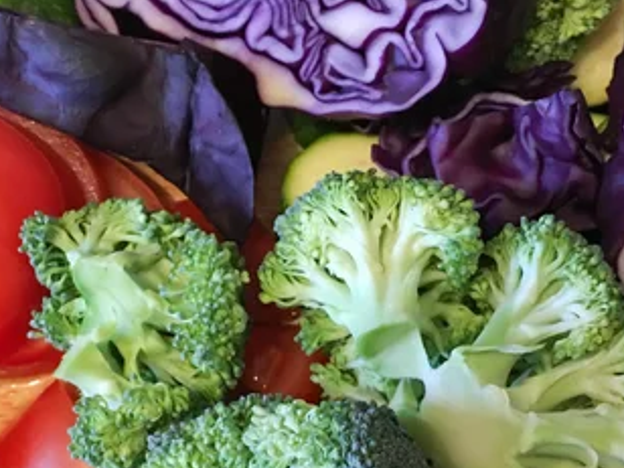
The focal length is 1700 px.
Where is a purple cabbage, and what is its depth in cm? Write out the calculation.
Pixel: (509, 157)
Edge pixels: (375, 146), (602, 165)
Size in pixels = sqrt((602 - 375)^2 + (165 - 146)^2) = 228 px
Physical size ≈ 5.6 cm
Depth = focal length * physical size / size in pixels = 1700 * 5.6 / 228 = 41.8 cm
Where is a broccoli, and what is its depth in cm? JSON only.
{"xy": [527, 412], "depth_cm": 37.8}
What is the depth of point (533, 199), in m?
0.42
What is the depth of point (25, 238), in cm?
39.9
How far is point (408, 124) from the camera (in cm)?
42.9
